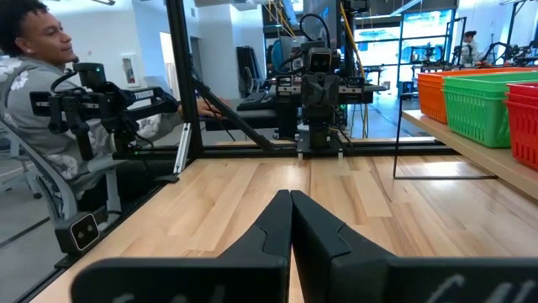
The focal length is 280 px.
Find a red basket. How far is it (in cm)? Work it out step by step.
Location: (522, 112)
Edge pixels: (521, 103), (521, 162)
Size in pixels = 162 − 103 = 59 px
Physical size ≈ 5.4 cm
Distance = focal length × physical size ÷ size in pixels = 280 × 5.4 ÷ 59 = 25.6 cm
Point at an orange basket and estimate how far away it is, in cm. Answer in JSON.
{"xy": [430, 79], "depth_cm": 42.7}
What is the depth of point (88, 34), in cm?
410.1
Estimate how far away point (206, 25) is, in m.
4.816
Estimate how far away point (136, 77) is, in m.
4.297
